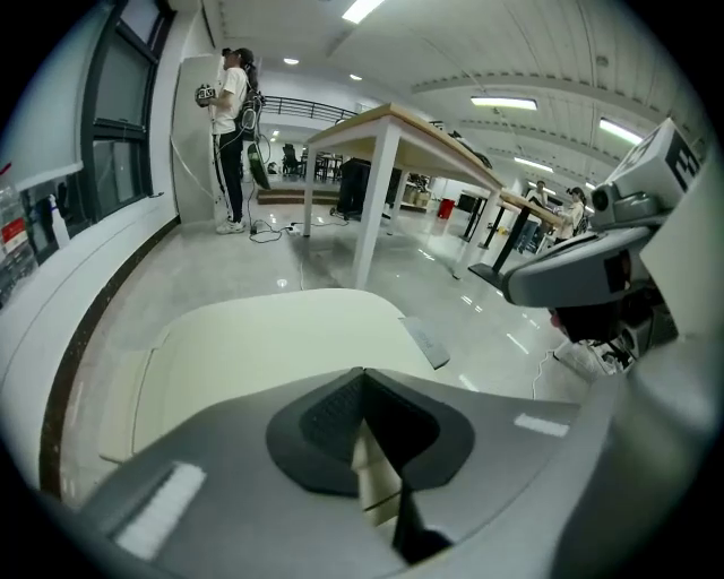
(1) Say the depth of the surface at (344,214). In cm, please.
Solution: 197.8 cm
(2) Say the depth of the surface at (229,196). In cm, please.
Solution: 105.0 cm
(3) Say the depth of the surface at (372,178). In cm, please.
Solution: 49.0 cm
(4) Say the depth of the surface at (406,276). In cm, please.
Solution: 109.6 cm
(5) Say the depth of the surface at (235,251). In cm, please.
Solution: 99.0 cm
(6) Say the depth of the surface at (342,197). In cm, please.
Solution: 190.3 cm
